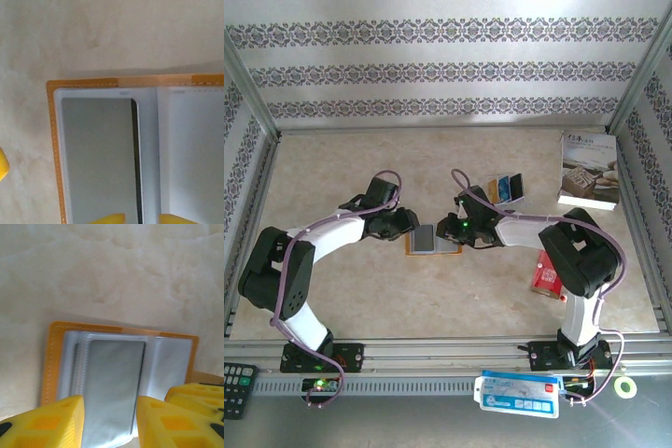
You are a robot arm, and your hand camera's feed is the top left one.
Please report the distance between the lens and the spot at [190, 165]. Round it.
4 inches

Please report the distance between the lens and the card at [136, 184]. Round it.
5 inches

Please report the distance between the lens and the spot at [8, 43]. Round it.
9 inches

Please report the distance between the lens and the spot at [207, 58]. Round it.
4 inches

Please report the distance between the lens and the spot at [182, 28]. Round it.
4 inches

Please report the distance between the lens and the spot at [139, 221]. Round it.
5 inches

